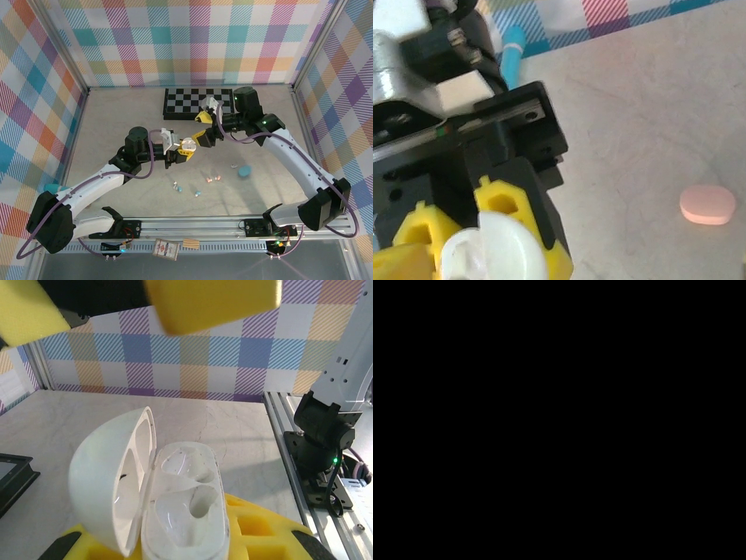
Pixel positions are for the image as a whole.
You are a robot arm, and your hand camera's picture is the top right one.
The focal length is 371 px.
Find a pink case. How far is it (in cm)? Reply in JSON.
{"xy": [707, 205], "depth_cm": 40.6}
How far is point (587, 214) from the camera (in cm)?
45.8
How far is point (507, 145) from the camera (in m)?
0.158
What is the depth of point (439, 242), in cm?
14.3
